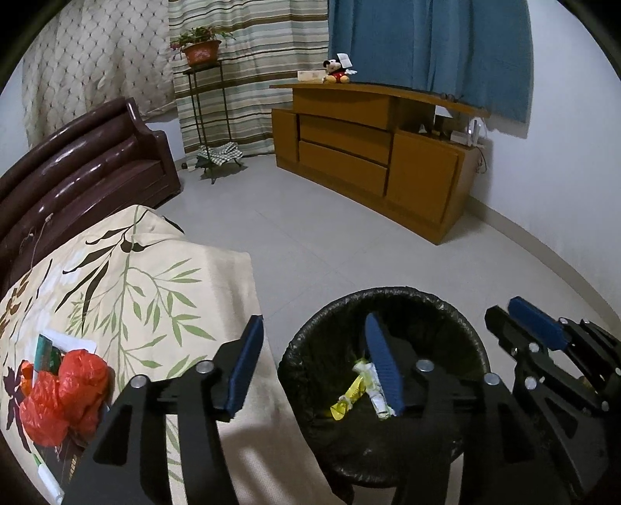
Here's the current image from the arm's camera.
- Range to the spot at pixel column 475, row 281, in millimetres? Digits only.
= 915
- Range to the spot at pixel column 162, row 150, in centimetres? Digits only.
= 130.9
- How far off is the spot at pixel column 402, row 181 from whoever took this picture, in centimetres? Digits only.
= 103.8
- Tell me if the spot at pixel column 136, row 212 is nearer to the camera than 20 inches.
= yes
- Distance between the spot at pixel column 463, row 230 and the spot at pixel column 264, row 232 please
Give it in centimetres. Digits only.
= 111.8
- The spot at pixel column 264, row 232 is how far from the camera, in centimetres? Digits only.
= 120.4
